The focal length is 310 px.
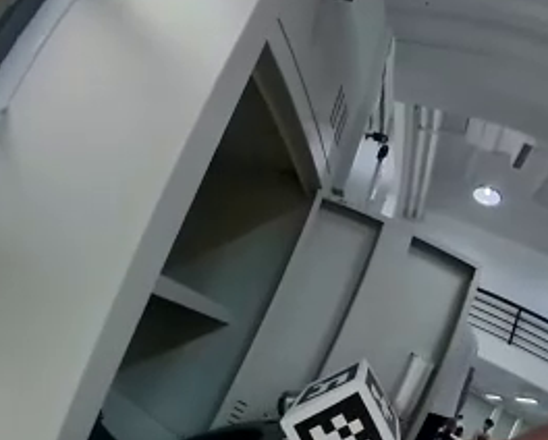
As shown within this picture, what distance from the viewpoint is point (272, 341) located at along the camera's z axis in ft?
1.359

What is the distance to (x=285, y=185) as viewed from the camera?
1.691ft

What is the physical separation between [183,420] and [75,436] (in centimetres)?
28.9

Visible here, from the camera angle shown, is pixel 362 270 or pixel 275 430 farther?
pixel 362 270

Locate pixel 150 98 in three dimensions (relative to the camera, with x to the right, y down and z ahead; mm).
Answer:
(-89, -100, 241)

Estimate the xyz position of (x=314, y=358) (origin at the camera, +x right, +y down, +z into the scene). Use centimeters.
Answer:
(6.2, 17.7, 40.4)

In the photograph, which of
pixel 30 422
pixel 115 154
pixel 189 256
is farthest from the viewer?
pixel 189 256

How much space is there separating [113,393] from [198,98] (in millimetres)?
460

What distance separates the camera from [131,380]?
0.437m

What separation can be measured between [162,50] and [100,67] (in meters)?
0.089

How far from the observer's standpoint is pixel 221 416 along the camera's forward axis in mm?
374

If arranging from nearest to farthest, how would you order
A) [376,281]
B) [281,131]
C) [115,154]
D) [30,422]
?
[30,422] < [115,154] < [281,131] < [376,281]

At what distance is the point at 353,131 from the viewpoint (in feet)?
1.867

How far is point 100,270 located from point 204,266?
0.324 meters

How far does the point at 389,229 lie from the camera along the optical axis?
0.464 meters

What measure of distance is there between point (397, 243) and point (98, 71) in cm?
41.8

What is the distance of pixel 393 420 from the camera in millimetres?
215

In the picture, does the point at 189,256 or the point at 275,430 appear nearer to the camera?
the point at 275,430

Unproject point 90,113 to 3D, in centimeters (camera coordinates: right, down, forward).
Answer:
(-16.0, -11.1, 26.9)

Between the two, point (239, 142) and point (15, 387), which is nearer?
point (15, 387)

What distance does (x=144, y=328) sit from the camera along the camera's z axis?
475 mm

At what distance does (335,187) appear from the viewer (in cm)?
53.1

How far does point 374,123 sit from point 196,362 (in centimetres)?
52.5
